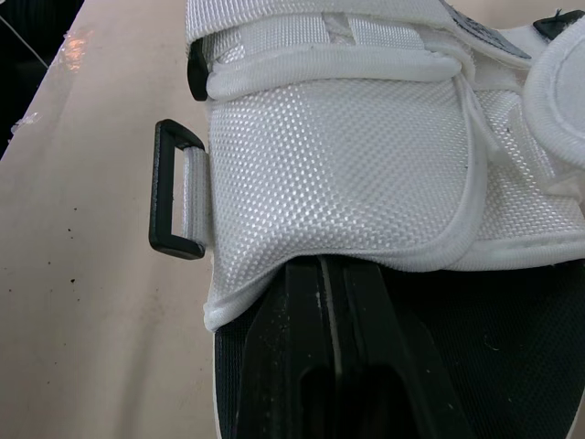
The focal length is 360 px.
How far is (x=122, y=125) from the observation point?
19.1cm

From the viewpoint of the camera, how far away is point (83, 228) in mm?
153

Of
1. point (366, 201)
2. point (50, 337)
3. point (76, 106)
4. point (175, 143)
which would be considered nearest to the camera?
point (366, 201)

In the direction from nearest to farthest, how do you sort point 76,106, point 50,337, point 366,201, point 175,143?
point 366,201 < point 175,143 < point 50,337 < point 76,106

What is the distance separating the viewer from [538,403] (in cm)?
8.2

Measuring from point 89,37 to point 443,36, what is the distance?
0.26 meters

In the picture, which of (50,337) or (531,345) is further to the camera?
(50,337)

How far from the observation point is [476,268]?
0.09m

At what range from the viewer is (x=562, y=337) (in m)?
0.09

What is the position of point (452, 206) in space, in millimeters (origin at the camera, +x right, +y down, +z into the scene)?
(36, -3, 79)

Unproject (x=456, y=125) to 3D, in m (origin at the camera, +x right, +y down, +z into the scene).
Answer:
(0.042, -0.024, 0.090)

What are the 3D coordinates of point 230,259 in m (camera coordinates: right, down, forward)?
(-0.013, 0.009, 0.082)

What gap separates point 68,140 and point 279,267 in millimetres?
173

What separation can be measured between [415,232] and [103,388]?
10.5 cm

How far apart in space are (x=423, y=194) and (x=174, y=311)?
0.09m

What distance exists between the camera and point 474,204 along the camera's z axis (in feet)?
0.27

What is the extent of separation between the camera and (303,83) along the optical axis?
86 millimetres

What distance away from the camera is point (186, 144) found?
3.80 inches

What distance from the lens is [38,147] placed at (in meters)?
0.19

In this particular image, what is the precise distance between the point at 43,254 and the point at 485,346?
16.3 centimetres

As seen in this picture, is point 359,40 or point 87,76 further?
point 87,76

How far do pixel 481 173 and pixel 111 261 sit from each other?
13.1 cm

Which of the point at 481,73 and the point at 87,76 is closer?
the point at 481,73
